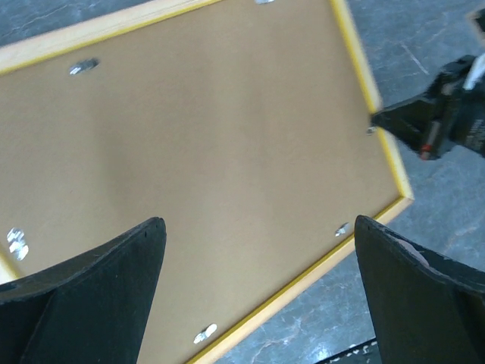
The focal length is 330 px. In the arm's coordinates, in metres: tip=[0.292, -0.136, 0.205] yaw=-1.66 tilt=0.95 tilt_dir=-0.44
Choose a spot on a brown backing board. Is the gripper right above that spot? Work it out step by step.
Brown backing board: pixel (204, 134)
Where the gripper would land: (177, 200)
Gap right in the picture ~ 0.027 m
Gap up in the picture ~ 0.065 m
Picture right, in the arm's axes = (cos(yaw), sin(yaw)) = (cos(-1.66), sin(-1.66)) = (-0.089, -0.996)
Picture up, in the arm's axes = (-sin(yaw), cos(yaw)) = (0.996, -0.089)
Move = gap right * picture right + gap up * picture up = 0.027 * (-0.089, -0.996) + 0.065 * (0.996, -0.089) = (0.062, -0.033) m
Goal = tip + move = (0.292, -0.136) + (0.062, -0.033) = (0.354, -0.169) m
Distance to move = sqrt(0.062**2 + (-0.033)**2) = 0.070 m
Lined up (within 0.02 m)? 0.070 >= 0.02, so no
